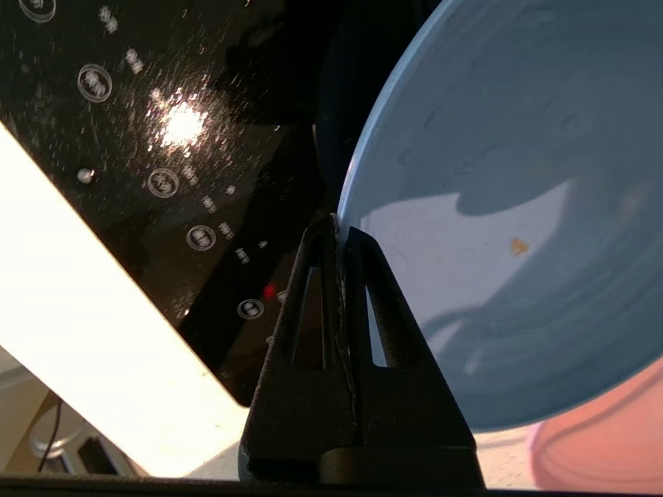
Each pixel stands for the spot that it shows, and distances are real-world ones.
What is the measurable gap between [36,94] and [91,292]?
100 millimetres

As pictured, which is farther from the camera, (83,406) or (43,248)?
(83,406)

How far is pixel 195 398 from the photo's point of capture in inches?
10.71

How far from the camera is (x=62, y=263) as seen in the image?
0.21 meters

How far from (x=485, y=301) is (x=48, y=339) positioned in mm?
230

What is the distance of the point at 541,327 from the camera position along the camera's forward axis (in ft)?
0.71

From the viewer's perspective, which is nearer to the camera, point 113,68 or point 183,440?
point 113,68

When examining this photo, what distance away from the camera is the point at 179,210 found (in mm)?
195

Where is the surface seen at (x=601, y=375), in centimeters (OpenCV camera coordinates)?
(12.1, 5.7, 21.2)

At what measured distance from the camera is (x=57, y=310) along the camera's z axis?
22.5 centimetres

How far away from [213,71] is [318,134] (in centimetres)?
4.7

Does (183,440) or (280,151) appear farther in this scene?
(183,440)

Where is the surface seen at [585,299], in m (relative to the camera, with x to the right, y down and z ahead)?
(0.114, 0.023, 0.213)

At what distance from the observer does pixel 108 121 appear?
0.556 feet

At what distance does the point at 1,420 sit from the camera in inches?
54.06

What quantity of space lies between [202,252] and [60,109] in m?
0.08

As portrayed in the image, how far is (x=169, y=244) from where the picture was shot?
204 mm
